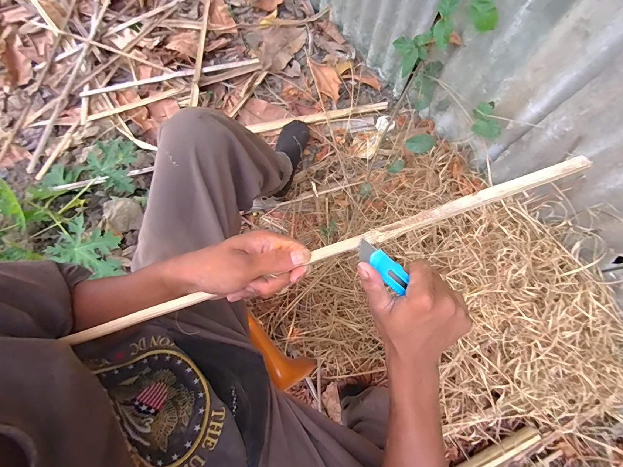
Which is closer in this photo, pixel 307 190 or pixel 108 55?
pixel 307 190

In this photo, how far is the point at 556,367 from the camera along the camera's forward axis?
22.49 inches

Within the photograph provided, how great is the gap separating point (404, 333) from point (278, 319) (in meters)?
0.487

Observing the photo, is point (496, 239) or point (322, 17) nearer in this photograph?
point (496, 239)

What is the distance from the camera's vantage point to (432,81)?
30.72 inches

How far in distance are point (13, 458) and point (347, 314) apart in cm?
60.0

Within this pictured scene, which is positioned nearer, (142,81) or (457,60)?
(457,60)

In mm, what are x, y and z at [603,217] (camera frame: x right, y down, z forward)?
(601, -33, 594)

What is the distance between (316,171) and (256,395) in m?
0.639

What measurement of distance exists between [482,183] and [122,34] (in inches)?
51.97

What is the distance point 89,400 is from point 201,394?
13.6 cm

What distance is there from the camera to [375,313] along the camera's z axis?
29.7 cm

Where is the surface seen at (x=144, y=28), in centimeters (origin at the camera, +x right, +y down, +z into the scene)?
(-61.0, -74.9, 105.4)

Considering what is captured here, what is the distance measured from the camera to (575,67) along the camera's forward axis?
0.547m

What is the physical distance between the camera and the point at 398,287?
11.64 inches

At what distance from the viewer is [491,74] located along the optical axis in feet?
2.279

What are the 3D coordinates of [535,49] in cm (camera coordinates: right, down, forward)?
(45.5, -37.5, 58.7)

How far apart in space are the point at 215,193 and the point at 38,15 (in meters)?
1.237

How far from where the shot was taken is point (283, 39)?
1.029m

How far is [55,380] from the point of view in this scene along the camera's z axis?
8.85 inches

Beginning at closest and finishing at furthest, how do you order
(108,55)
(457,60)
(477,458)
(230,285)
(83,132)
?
1. (230,285)
2. (477,458)
3. (457,60)
4. (83,132)
5. (108,55)

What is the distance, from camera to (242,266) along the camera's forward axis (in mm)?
256

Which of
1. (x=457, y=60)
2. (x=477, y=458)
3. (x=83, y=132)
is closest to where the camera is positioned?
(x=477, y=458)
